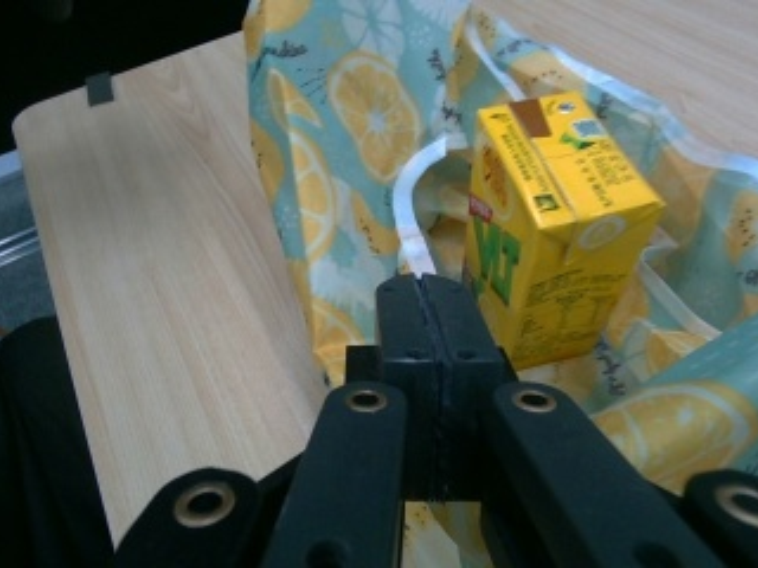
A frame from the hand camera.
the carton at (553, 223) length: 10.6 centimetres
